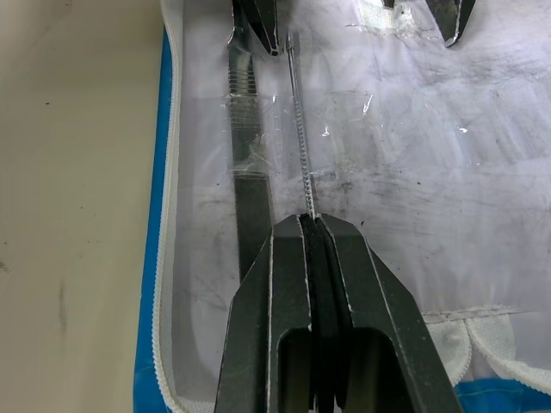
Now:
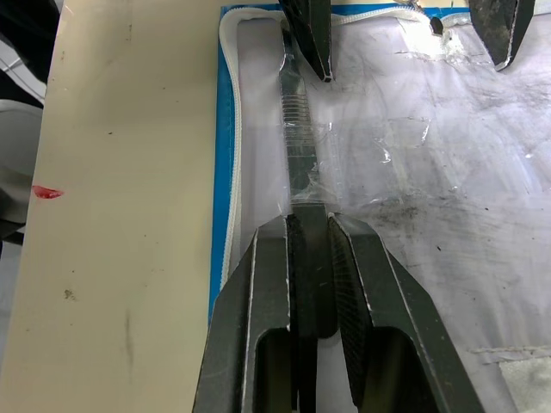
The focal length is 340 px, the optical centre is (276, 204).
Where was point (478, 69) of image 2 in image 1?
[427, 44]
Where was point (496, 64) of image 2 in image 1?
[445, 40]
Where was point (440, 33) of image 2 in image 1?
[391, 7]
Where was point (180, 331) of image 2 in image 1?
[114, 300]
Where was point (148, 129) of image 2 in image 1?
[87, 99]
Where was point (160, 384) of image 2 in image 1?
[93, 351]
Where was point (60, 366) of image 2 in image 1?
out of view
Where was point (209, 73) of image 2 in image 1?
[153, 42]
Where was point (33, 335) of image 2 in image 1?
out of view
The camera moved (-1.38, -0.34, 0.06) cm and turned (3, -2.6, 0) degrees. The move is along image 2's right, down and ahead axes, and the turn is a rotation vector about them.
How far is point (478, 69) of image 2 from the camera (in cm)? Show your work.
Same point in image 1: (427, 44)
Lens distortion: small
With the camera's turn undone = (427, 44) rotated by (-3, 2.6, 0) degrees = (442, 62)
Disparity in x = 442 - 478 = -36 px
Pixels from centre = 442 - 276 = 166 px
Depth = (focal length × move right - pixels from centre × move ahead) / disparity = (340 × (-1.38) - 166 × 0.06) / (-36) = (-469.2 - 9.96) / (-36) = -479.16 / (-36) = 13.3 cm
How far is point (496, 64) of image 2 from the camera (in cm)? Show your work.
Same point in image 1: (445, 40)
Lens distortion: small
With the camera's turn undone = (445, 40) rotated by (-3, 2.6, 0) degrees = (460, 58)
Disparity in x = 460 - 496 = -36 px
Pixels from centre = 460 - 276 = 184 px
Depth = (focal length × move right - pixels from centre × move ahead) / disparity = (340 × (-1.38) - 184 × 0.06) / (-36) = (-469.2 - 11.04) / (-36) = -480.24 / (-36) = 13.3 cm
